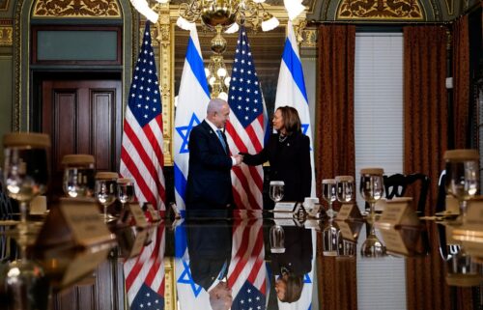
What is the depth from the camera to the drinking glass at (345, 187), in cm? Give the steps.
Edge pixels: (344, 175), (344, 203)
Physical size across the view ~ 11.7 cm
Apparent size = 203 - 175 = 28 px
Focal length ~ 740 px
Depth = focal length * physical size / apparent size = 740 * 11.7 / 28 = 309.2 cm
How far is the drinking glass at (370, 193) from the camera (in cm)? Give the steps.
Edge pixels: (372, 167), (372, 218)
Physical size across the view ~ 18.4 cm
Apparent size = 218 - 167 = 51 px
Depth = focal length * physical size / apparent size = 740 * 18.4 / 51 = 267.0 cm
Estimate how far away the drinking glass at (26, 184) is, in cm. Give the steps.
Edge pixels: (26, 132), (26, 225)
Physical size across the view ~ 19.1 cm
Apparent size = 225 - 132 = 93 px
Depth = focal length * physical size / apparent size = 740 * 19.1 / 93 = 152.0 cm
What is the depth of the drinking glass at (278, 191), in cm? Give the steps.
Edge pixels: (276, 180), (276, 202)
Physical size across the view ~ 11.8 cm
Apparent size = 202 - 180 = 22 px
Depth = focal length * physical size / apparent size = 740 * 11.8 / 22 = 396.9 cm
